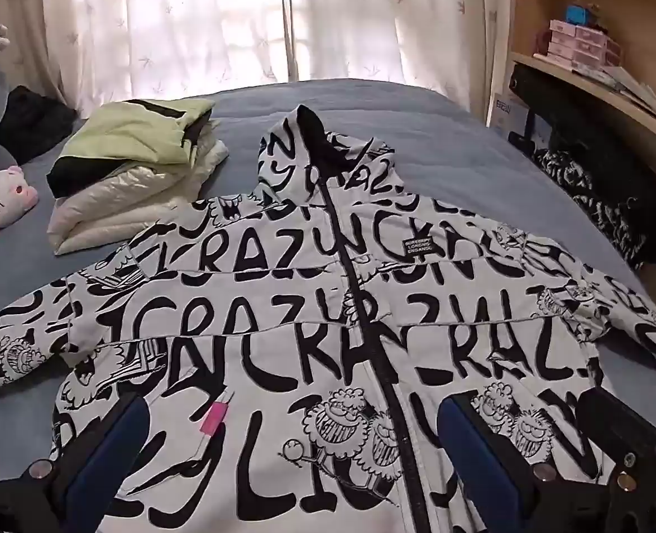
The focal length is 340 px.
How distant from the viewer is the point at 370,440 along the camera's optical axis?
25.4cm

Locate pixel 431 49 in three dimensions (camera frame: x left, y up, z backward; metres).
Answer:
(-0.439, 0.886, -1.161)

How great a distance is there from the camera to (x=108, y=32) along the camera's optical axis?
934 mm

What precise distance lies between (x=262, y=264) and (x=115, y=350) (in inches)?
8.46

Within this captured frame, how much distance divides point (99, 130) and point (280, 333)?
0.509m

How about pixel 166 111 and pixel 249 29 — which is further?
pixel 249 29

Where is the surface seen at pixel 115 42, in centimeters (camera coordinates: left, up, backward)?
(80.3, 93.4, -97.3)

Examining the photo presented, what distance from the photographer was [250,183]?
0.613m

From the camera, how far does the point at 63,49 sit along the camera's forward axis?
34.97 inches

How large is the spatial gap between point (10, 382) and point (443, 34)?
159.3 cm

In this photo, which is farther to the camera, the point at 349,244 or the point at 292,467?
the point at 349,244

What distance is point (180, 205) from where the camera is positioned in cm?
49.9

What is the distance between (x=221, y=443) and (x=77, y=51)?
1.551 m

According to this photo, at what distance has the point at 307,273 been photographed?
1.431ft

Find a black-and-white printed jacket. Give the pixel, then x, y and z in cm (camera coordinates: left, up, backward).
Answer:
[291, 323], at (3.8, -6.0, -36.3)

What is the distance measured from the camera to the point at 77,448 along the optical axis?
0.059 metres

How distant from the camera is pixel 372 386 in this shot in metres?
0.304

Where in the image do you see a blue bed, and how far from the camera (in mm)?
[431,111], 995 mm
